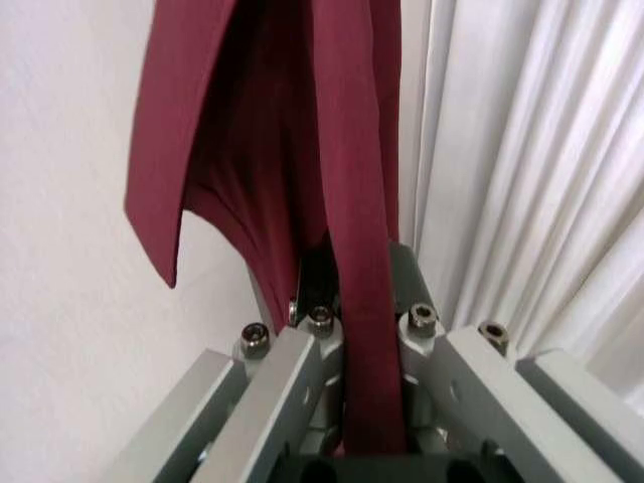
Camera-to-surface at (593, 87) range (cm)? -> 37.1
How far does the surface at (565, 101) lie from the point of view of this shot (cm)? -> 39.3
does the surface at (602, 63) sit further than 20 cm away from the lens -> Yes.
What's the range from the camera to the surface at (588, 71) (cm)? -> 36.8
